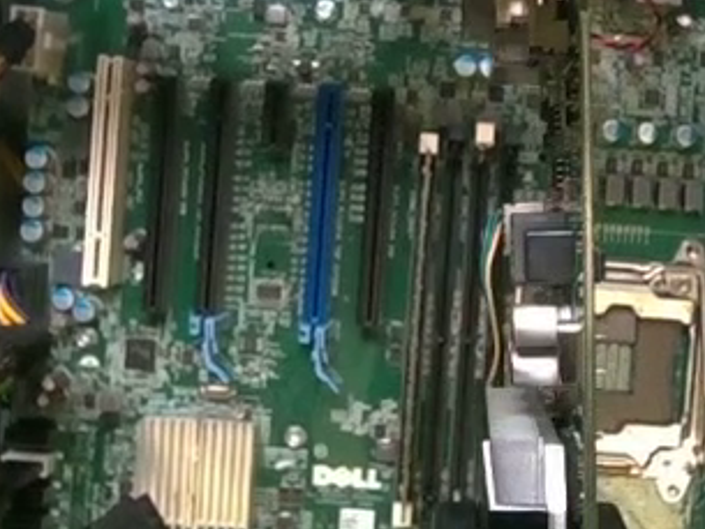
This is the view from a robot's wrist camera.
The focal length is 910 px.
* **the RAM sticks located at (417, 294) depth from viewpoint:** 35.1cm
* **sensor-to-spot at pixel (149, 227) distance:** 35.6cm
* **camera depth of the spot at pixel (458, 282):** 35.1cm
* **camera-to-spot at pixel (190, 31) distance:** 35.3cm
* **the spot at pixel (86, 195) depth (from camera):** 36.2cm
* **distance camera to the spot at pixel (468, 82):** 34.6cm
* **distance the RAM sticks located at (417, 294) to the spot at pixel (468, 82):** 8.4cm
